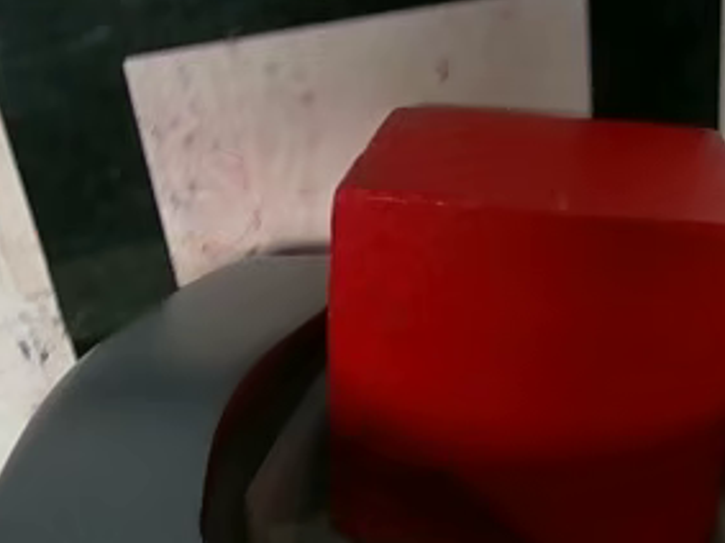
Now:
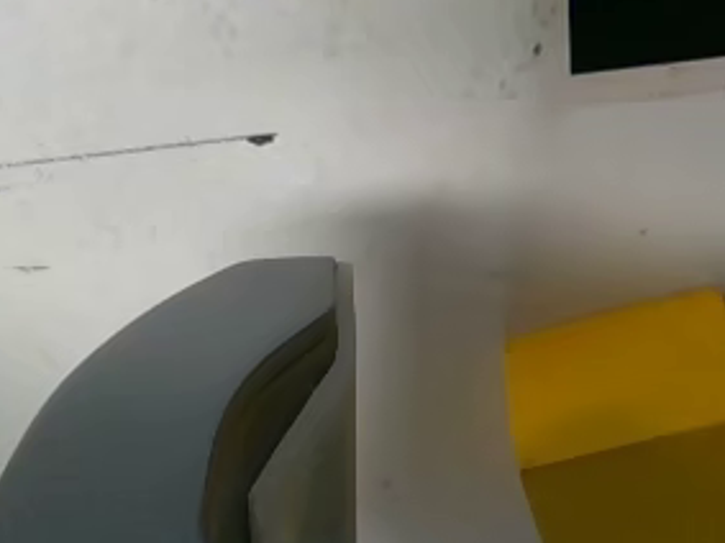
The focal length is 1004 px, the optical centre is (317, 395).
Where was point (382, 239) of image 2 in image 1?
out of view
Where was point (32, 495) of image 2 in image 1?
on the gripper
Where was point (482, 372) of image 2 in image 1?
out of view
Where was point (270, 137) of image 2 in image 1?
out of view
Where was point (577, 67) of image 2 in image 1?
out of view
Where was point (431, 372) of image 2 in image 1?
out of view
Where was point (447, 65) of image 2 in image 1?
out of view
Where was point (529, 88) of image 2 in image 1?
out of view
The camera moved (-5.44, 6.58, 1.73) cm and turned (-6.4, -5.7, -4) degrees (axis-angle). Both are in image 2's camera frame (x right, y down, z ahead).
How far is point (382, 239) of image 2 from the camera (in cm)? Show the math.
Match in image 1: out of view, so can't triangulate
Depth ≈ 18.3 cm
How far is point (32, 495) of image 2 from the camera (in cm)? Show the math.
Match in image 1: it moves with the camera, so can't triangulate
Depth ≈ 8.5 cm
